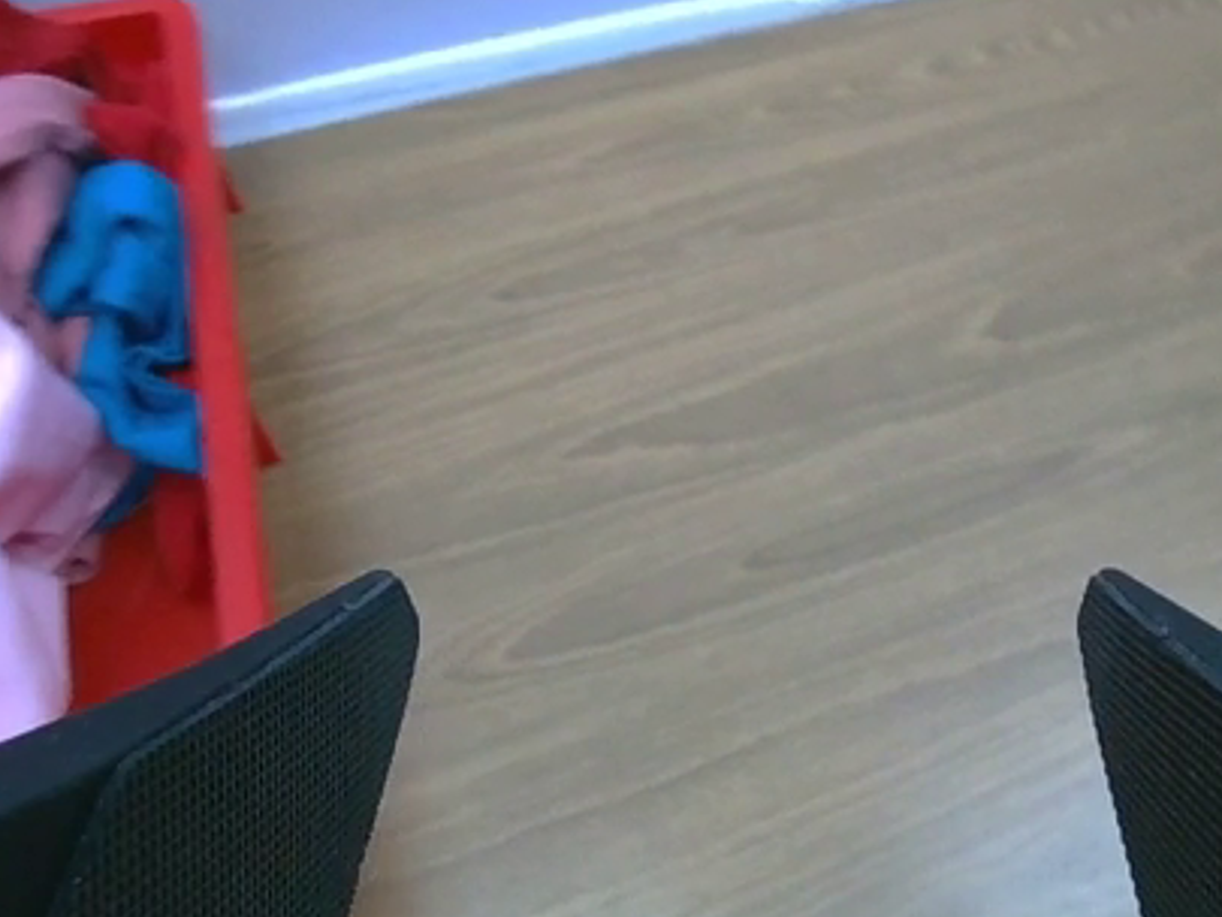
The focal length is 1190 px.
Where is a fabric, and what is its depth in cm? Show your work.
Location: (113, 263)
Edge pixels: (102, 166), (130, 506)
Span in pixels = √((130 - 102)² + (506 - 166)²) = 341 px
Physical span ≈ 12.4 cm
Depth = focal length × physical span / span in pixels = 1190 × 12.4 / 341 = 43.3 cm
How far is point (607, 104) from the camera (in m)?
0.60
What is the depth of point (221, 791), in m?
0.10
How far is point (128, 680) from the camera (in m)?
0.41
